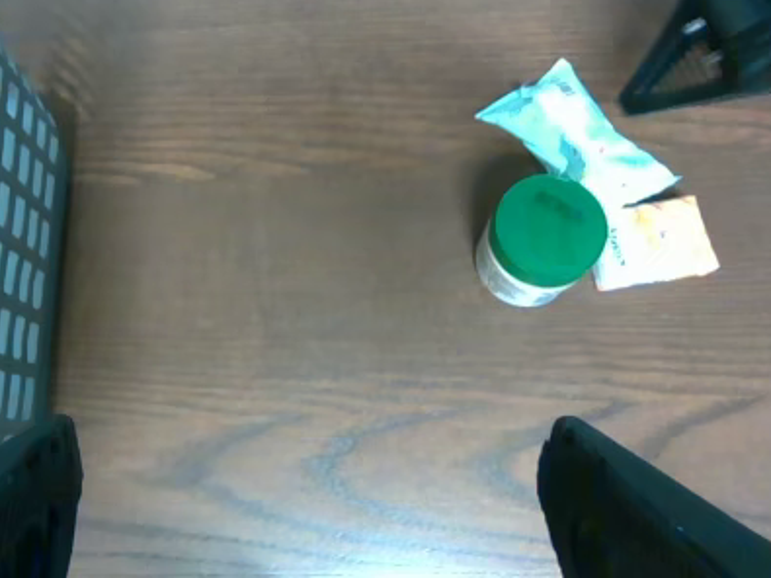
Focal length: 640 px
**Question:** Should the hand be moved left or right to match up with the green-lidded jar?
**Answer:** right

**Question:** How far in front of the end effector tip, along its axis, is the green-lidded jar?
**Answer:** about 25.7 centimeters

